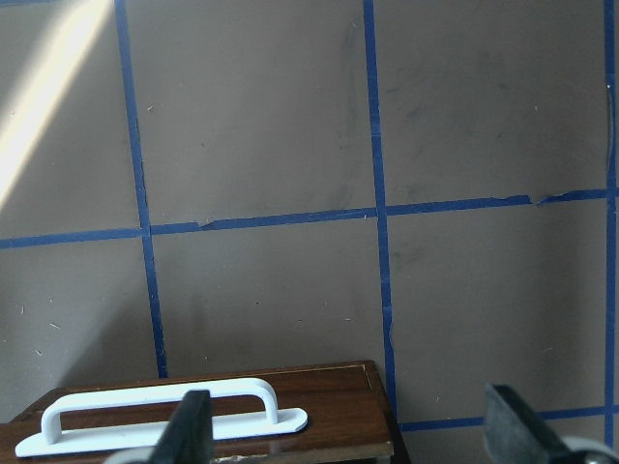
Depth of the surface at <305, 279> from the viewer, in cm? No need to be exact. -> 47 cm
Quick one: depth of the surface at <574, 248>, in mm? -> 462 mm
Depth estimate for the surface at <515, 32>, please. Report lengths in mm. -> 435 mm
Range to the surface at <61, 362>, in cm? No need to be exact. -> 48 cm
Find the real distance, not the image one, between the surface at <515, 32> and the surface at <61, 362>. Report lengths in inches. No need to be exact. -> 23 in
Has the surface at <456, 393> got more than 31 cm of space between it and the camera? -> yes
